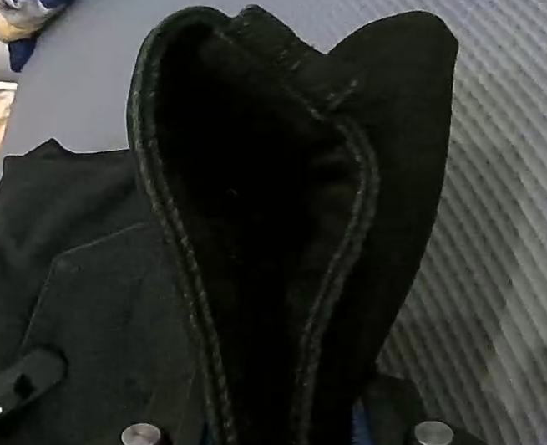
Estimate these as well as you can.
| measured depth of pixel x=517, y=12 (mm) | 171 |
| point-to-point distance pixel x=509, y=198–pixel x=27, y=63 (mm) | 681 |
| pixel x=452, y=305 distance from lens (mm) | 169 |
| how much farther pixel x=27, y=63 is than pixel x=423, y=67 (mm) | 540 |
| foreground pick, pixel x=521, y=438 vs pixel x=408, y=335 | pixel x=521, y=438 |
